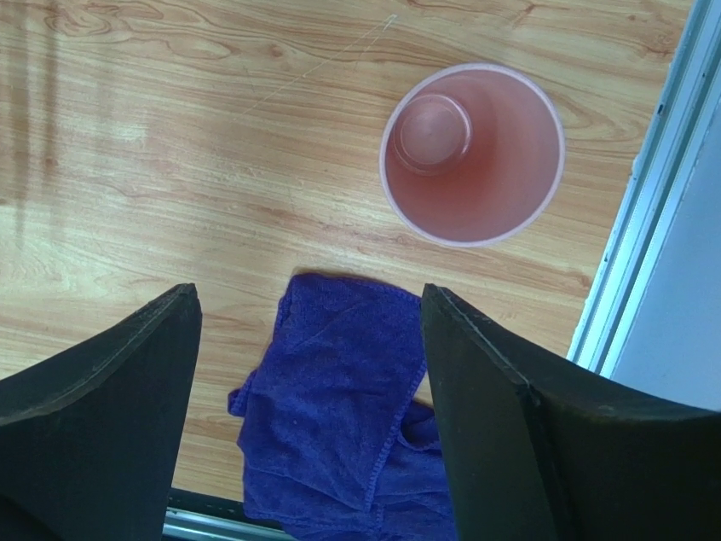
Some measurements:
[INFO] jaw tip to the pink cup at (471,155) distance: 10.2in
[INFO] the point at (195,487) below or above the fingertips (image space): below
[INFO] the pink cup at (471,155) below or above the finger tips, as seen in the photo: above
